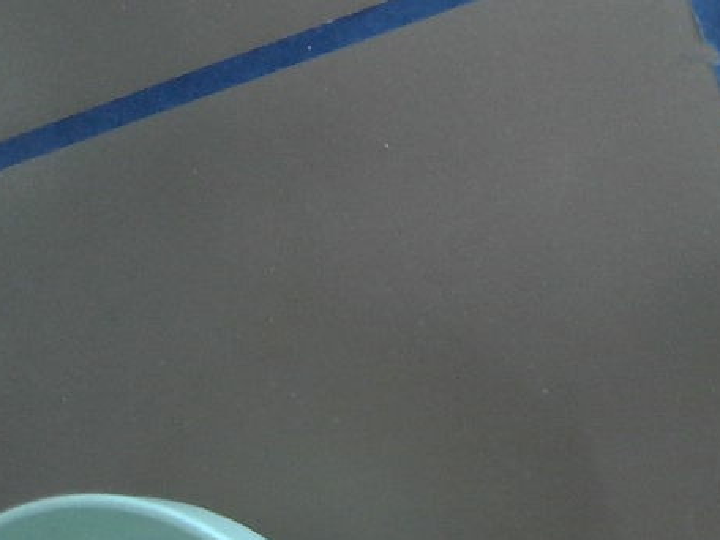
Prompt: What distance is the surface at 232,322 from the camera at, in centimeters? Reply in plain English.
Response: The estimated depth of the surface at 232,322 from the camera is 22.9 cm.

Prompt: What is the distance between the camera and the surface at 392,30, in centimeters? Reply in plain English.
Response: In camera coordinates, the surface at 392,30 has a depth of 22.7 cm.

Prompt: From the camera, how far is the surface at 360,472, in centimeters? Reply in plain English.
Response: Along the camera's viewing axis, the surface at 360,472 is 21.2 cm out.

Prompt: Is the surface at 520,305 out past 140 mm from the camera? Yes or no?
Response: yes

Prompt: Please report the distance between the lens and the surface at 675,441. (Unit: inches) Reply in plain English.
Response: Seen from the camera, the surface at 675,441 lies at a depth of 7.5 in.

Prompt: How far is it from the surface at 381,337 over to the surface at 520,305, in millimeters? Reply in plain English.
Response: The segment joining the surface at 381,337 and the surface at 520,305 has a length of 42 mm.

